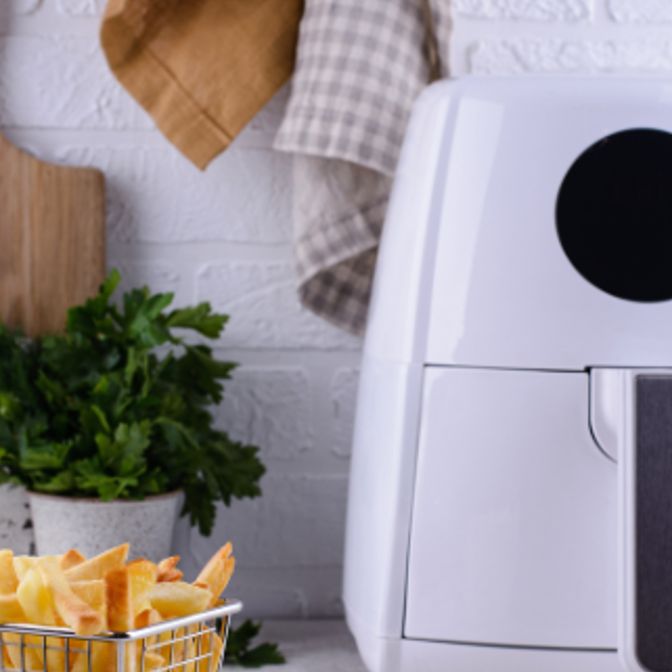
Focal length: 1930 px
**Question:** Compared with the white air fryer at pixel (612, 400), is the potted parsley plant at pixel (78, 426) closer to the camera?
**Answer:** no

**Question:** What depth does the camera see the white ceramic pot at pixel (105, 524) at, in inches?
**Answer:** 40.2 inches

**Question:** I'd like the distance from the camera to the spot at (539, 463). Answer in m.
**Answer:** 0.936 metres

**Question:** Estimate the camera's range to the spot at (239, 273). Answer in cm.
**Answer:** 116.6 centimetres

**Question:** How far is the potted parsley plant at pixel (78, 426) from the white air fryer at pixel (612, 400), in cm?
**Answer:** 31.0 centimetres

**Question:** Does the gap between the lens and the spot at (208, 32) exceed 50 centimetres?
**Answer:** yes

